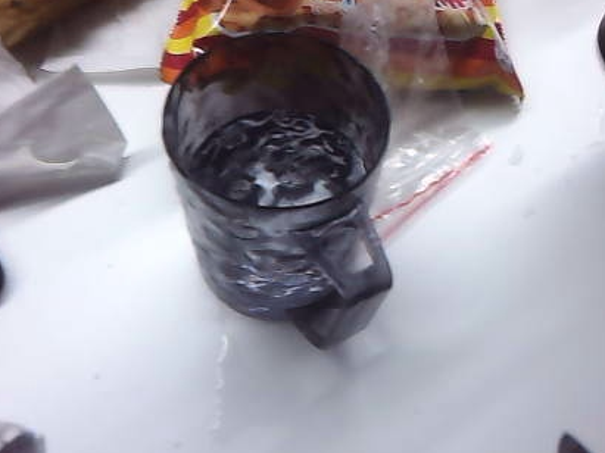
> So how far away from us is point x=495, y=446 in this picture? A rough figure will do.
The range from the camera to point x=495, y=446 is 27 centimeters.
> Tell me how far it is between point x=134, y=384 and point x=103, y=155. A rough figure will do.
Point x=134, y=384 and point x=103, y=155 sit about 11 centimeters from each other.
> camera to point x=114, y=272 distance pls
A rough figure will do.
The distance from the camera to point x=114, y=272 is 30 centimeters.
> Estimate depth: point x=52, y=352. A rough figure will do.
In camera coordinates, point x=52, y=352 has a depth of 28 centimeters.
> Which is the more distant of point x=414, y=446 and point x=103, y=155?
Of the two, point x=414, y=446 and point x=103, y=155, the farther is point x=103, y=155.
